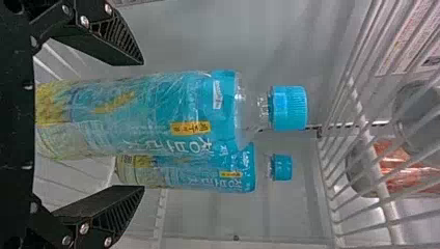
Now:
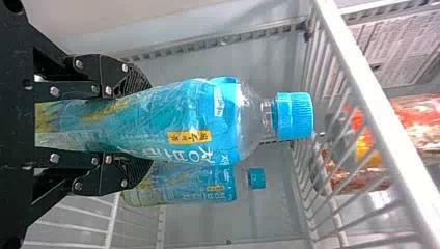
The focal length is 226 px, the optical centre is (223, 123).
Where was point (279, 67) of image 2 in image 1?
[327, 28]
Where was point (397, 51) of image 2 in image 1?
out of view
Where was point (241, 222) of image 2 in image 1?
[252, 217]
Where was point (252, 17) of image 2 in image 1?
out of view
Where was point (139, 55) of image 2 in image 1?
out of view
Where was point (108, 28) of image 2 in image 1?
out of view
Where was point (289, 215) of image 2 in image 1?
[308, 215]
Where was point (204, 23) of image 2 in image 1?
out of view
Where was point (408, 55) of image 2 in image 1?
out of view
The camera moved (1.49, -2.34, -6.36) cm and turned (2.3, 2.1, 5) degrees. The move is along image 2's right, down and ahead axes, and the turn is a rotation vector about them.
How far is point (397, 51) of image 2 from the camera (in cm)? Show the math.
Match in image 1: out of view, so can't triangulate
Depth ≈ 29.2 cm
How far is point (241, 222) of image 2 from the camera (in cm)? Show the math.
Match in image 1: (252, 217)
Lens distortion: small
With the camera's turn undone = (252, 217) rotated by (-2.3, -2.1, -5) degrees = (253, 225)
Disparity in x = 253 - 241 = 12 px
Pixels from centre = 253 - 223 = 30 px
Depth = (focal length × move right - pixels from centre × move ahead) / disparity = (226 × 1.49 - 30 × (-6.36)) / 12 = (336.74 - (-190.8)) / 12 = 527.54 / 12 = 44.0 cm
